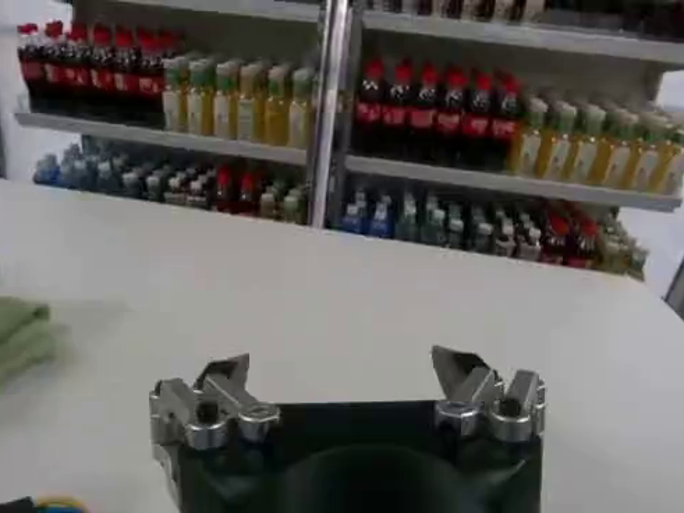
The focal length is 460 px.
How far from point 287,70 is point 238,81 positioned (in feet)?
0.456

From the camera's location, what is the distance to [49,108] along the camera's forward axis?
1.332 meters

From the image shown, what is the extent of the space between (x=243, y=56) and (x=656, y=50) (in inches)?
44.50

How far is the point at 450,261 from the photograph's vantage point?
0.577 metres

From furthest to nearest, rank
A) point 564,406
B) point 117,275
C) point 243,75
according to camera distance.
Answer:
1. point 243,75
2. point 117,275
3. point 564,406

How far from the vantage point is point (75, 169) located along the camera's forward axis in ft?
4.507

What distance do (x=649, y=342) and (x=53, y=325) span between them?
0.553 metres

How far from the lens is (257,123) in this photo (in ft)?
4.258

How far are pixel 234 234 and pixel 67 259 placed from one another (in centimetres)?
18.6

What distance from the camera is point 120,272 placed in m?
0.462

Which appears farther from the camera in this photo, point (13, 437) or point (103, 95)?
point (103, 95)

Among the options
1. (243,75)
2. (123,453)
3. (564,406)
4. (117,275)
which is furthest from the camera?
(243,75)

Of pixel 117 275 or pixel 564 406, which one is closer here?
pixel 564 406

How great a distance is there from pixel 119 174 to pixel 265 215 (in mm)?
472

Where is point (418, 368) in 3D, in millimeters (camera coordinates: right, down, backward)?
(63, 92, -380)

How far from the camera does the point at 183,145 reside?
1.306m

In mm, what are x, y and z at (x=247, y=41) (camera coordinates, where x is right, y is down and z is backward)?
(-299, -676, -1455)

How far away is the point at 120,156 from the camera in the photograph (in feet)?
4.907

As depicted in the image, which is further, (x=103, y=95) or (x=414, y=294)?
(x=103, y=95)

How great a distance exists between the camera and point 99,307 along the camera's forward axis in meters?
0.403

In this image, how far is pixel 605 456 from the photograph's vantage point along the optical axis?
1.041ft

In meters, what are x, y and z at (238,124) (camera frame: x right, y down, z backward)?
(-0.291, -0.369, -1.297)

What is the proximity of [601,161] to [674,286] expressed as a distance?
1.213 feet
